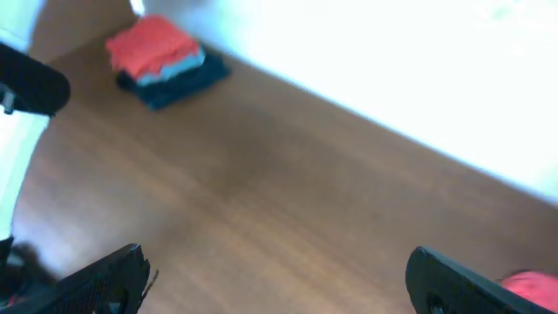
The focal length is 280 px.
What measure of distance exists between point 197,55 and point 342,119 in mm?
454

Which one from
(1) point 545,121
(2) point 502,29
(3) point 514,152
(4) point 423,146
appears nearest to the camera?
(2) point 502,29

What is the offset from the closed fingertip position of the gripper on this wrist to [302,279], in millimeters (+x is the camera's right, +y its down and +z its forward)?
(49, 199, 438)

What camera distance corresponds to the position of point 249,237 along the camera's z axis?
1.891 ft

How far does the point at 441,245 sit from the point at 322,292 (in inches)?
10.79

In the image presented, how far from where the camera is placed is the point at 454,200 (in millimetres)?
650

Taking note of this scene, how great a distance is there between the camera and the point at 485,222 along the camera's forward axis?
0.619 m

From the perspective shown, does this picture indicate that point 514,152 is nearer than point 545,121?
No

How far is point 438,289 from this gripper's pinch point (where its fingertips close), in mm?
49

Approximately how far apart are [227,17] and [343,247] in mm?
717

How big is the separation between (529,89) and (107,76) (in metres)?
1.046

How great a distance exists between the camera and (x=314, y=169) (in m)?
0.682

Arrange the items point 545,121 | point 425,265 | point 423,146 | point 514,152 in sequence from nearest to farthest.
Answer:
point 425,265 → point 545,121 → point 514,152 → point 423,146

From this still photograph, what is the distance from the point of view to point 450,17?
1.719 feet

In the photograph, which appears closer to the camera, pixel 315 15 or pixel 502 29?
pixel 502 29

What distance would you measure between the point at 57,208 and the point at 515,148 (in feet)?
3.284

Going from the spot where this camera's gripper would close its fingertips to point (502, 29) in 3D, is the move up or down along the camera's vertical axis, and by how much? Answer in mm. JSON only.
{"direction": "up", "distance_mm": 258}

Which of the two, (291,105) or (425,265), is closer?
(425,265)

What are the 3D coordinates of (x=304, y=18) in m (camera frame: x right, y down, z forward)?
(0.070, -0.341, 0.700)

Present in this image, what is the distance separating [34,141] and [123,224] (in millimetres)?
239

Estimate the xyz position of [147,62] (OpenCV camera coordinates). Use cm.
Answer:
(-34.3, -25.0, 75.0)

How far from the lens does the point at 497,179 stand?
2.259 feet

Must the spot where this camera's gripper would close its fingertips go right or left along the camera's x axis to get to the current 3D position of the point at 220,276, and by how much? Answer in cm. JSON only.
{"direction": "left", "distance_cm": 10.6}

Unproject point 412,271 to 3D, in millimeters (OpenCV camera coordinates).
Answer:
(45, 38, 93)

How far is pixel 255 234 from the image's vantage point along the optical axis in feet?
1.905

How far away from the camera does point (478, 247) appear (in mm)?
584

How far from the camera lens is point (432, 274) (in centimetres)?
8.1
